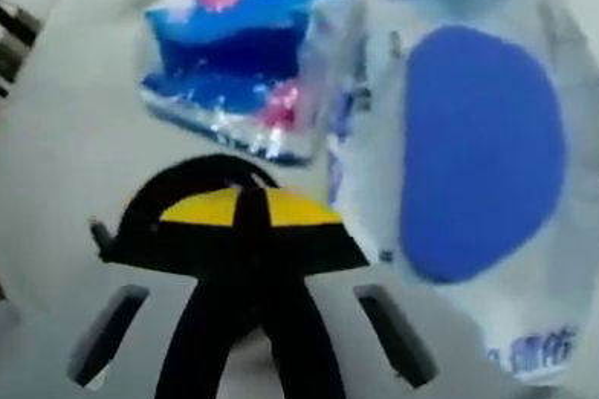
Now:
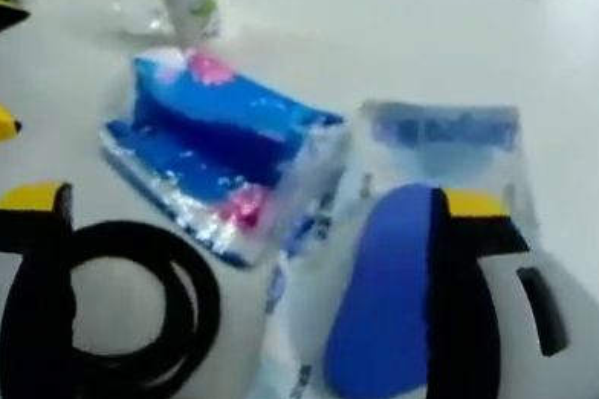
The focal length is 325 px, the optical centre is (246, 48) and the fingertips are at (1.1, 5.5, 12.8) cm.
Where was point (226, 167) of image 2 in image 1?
[256, 73]
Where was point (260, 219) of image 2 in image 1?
[299, 110]
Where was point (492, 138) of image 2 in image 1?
out of view
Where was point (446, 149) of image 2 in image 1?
out of view
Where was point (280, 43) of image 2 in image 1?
out of view
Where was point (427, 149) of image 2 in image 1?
out of view
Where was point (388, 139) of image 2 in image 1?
out of view
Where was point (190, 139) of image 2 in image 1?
[216, 62]
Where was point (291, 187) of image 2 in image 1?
[320, 68]
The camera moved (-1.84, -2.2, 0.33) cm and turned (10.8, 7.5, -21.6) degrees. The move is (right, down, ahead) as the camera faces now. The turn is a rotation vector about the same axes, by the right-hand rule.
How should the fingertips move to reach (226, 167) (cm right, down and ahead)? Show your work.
Same point in image 1: (256, 73)
Lens distortion: too large to triangulate
Depth by eye ~ 17.3 cm
Right of the camera ~ -1.1 cm
Down from the camera ~ 6.7 cm
From the fingertips = (right, down, depth) - fingertips = (-1.1, 6.7, 17.3) - (1.1, 5.5, 12.8) = (-2.2, 1.2, 4.5) cm
Between the fingers? no
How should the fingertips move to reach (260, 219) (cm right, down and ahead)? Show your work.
Same point in image 1: (299, 110)
Lens distortion: large, but it has little effect on this depth
Without the rotation = (299, 110) rotated by (-10.8, -7.5, 21.6) degrees = (219, 183)
Disparity in x = 219 - 260 = -41 px
Pixels from centre = 219 - 246 = -27 px
Depth = (focal length * move right - pixels from centre * move ahead) / disparity = (325 * (-1.84) - (-27) * 0.33) / (-41) = (-598 - (-8.91)) / (-41) = -589.09 / (-41) = 14.4 cm
Right of the camera ~ 0.7 cm
Down from the camera ~ 8.4 cm
From the fingertips = (right, down, depth) - fingertips = (0.7, 8.4, 14.4) - (1.1, 5.5, 12.8) = (-0.4, 2.9, 1.6) cm
Between the fingers? no
